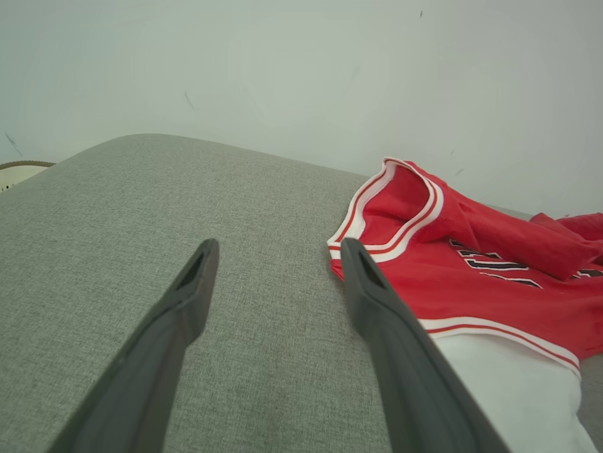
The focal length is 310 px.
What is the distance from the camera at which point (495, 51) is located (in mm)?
515

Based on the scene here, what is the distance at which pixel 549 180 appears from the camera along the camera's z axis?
62.0 cm

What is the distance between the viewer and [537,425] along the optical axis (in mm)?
167

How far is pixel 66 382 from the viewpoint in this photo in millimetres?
152

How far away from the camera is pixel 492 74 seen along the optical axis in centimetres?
53.3

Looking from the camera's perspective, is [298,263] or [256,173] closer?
[298,263]

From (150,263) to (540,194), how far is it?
2.375ft

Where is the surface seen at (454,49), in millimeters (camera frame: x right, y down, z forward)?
(254, -296, 516)

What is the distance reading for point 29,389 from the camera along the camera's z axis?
0.145 m

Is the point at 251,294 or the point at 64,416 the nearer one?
the point at 64,416

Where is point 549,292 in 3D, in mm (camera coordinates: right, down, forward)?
(202, 54, 262)

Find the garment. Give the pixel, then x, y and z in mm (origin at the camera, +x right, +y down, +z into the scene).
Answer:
(502,284), at (162, 47, 261)

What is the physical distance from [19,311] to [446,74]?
642 mm

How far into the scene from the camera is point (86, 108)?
0.582 meters

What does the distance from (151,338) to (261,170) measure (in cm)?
33.5

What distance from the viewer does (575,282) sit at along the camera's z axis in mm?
287

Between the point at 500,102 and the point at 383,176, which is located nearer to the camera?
the point at 383,176

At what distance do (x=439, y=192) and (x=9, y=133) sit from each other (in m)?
0.872
